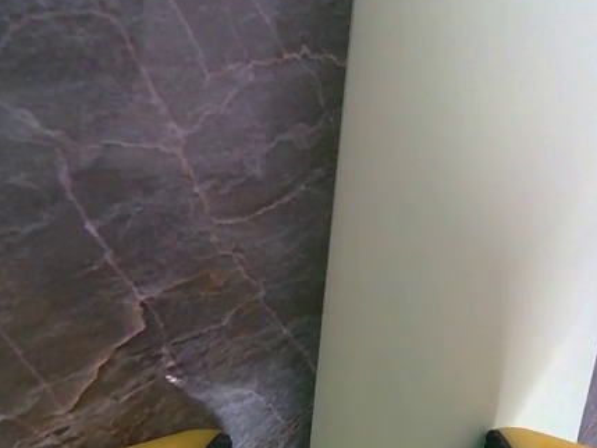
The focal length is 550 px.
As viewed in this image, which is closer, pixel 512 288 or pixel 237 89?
pixel 237 89

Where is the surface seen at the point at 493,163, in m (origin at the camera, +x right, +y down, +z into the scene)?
(0.033, -0.010, 0.090)

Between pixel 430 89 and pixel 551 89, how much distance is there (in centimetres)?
2.6

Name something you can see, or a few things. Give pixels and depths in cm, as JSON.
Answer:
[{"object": "paper", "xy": [494, 192], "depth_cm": 9.2}]

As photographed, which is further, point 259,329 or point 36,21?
point 259,329

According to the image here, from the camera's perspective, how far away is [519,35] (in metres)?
0.087

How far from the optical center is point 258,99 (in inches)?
3.05

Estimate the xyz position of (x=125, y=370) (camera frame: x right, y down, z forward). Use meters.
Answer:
(-0.025, 0.021, 0.081)

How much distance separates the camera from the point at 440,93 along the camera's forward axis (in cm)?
8.3

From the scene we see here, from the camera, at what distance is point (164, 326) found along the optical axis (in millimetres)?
81

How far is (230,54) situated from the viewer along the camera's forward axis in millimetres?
74

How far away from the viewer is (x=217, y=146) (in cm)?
7.7

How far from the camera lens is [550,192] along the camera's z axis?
100mm

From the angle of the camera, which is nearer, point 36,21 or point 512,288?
point 36,21

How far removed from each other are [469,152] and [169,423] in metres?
0.065

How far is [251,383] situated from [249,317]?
0.040 feet

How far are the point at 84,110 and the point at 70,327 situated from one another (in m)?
0.029

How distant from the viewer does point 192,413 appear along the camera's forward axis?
8.8 cm
